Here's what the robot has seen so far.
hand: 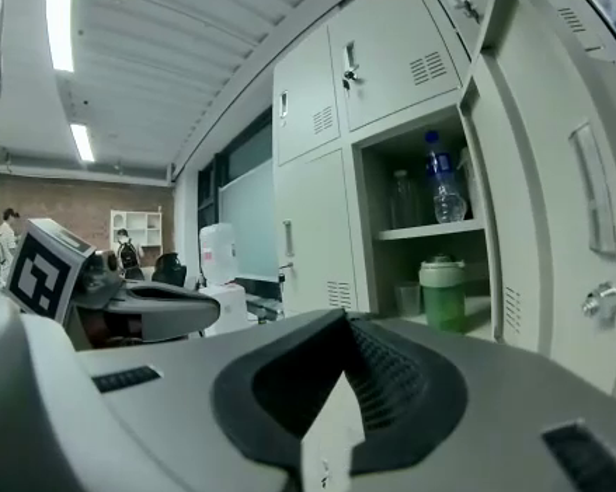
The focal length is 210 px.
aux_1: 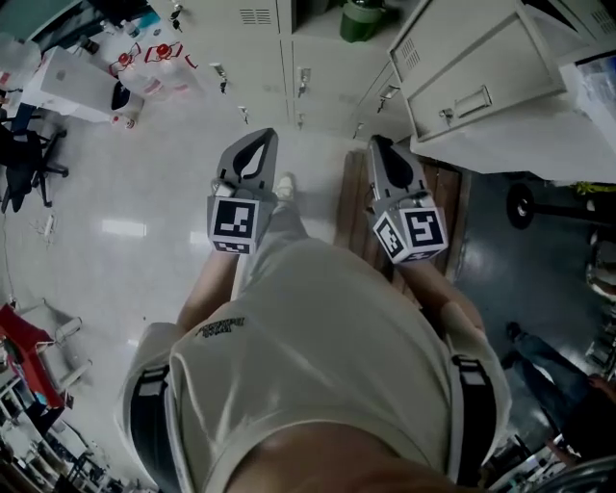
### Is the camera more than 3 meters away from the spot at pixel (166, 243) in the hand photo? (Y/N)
Y

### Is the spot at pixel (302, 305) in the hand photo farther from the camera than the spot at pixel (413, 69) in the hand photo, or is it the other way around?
spot at pixel (302, 305) in the hand photo

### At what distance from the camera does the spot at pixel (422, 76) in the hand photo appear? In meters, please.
0.285

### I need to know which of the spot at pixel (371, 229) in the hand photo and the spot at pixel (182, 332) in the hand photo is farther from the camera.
spot at pixel (371, 229) in the hand photo

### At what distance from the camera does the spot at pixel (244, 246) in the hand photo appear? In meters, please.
2.441

